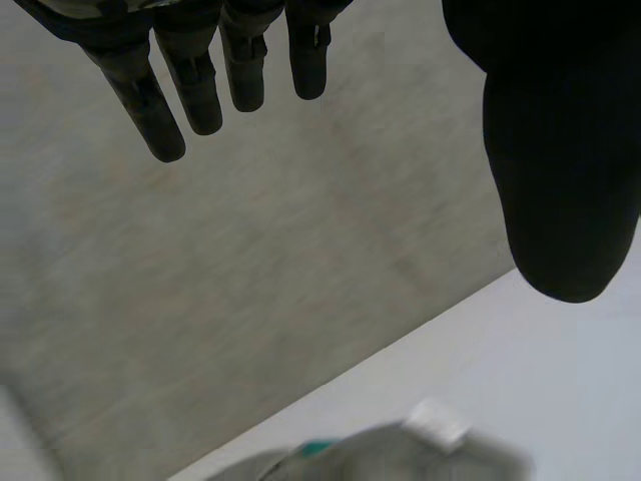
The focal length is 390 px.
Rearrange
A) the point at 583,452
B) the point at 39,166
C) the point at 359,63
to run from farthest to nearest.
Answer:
the point at 359,63 → the point at 39,166 → the point at 583,452

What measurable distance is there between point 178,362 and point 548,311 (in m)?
0.53

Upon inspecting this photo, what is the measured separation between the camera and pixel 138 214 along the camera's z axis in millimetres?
567

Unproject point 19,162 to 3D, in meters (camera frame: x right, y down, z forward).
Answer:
(-0.407, -0.109, 0.525)

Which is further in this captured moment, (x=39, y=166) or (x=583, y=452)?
(x=39, y=166)

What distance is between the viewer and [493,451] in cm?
34.8

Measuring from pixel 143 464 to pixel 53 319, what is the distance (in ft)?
0.81

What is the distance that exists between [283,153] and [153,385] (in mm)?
401

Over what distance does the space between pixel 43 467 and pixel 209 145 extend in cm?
50.6

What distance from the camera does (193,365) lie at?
0.59m

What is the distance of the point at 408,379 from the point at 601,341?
230mm

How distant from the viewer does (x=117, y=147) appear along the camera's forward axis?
55.8 centimetres

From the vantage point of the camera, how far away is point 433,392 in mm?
480

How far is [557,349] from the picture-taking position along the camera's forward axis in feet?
1.47

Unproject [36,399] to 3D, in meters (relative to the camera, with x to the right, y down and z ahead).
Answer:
(-0.390, 0.213, 0.533)

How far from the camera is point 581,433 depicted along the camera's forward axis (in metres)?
0.33

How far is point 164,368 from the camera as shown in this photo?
578 mm

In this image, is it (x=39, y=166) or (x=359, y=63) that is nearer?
(x=39, y=166)

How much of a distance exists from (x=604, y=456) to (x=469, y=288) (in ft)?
1.40

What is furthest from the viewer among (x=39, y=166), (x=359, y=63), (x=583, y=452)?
(x=359, y=63)

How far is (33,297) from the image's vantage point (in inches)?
20.91

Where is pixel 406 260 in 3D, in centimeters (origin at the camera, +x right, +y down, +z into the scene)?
(14.7, 2.8, 68.4)
